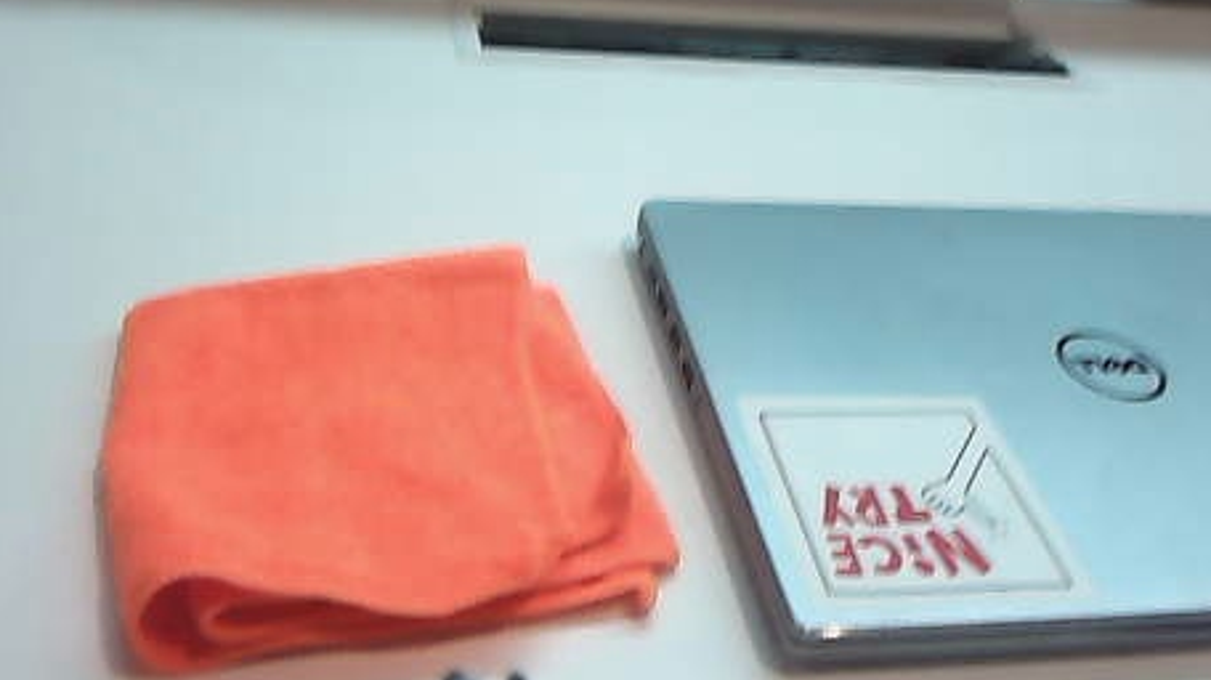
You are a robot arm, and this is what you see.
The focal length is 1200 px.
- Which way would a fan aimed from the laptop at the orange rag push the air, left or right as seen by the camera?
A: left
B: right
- A: left
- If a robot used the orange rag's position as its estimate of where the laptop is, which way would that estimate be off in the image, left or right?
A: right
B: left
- B: left
